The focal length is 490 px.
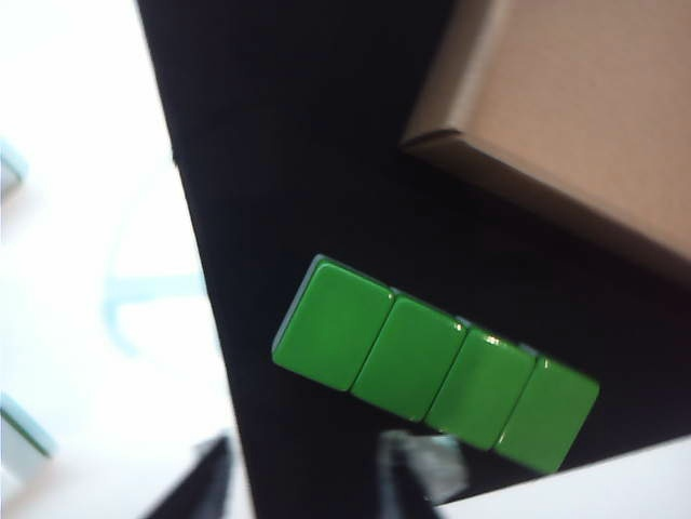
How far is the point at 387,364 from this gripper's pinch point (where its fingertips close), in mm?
97

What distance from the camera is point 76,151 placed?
18.4 cm

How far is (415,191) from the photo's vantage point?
0.675 feet

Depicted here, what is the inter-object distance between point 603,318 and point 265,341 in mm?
155

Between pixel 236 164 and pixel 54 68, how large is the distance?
0.238 feet

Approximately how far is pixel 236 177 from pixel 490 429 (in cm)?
14.4

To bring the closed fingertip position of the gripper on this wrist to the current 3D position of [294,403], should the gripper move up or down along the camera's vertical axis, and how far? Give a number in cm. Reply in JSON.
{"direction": "down", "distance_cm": 2.3}

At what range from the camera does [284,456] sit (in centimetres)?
21.3

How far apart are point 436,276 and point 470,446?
8.2 centimetres

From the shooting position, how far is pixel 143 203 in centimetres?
19.0

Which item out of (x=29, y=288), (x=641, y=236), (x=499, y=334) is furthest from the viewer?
(x=499, y=334)

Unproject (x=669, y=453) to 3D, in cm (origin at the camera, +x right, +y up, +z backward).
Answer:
(15.9, -9.7, -24.8)

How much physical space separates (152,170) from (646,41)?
0.21m

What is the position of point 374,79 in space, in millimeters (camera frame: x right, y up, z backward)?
(8, 73, -197)

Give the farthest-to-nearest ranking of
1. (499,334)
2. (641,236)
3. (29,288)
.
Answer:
1. (499,334)
2. (29,288)
3. (641,236)

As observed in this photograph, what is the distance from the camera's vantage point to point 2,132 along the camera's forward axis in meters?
0.18

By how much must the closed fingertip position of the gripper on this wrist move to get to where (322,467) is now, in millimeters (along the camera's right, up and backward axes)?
(-5, -53, -122)

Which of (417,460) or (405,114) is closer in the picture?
(405,114)

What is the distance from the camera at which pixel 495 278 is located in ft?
0.71

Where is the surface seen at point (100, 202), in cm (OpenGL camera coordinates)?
(-9.7, 2.2, -18.8)

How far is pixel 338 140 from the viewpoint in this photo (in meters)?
0.20

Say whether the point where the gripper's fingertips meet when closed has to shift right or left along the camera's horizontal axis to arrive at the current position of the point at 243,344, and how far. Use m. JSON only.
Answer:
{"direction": "left", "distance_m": 0.037}

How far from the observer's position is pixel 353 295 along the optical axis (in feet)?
0.60

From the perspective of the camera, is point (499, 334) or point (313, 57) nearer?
point (313, 57)

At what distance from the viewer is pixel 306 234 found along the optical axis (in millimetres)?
201

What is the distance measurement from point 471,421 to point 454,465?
0.04 meters

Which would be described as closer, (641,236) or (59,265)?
(641,236)
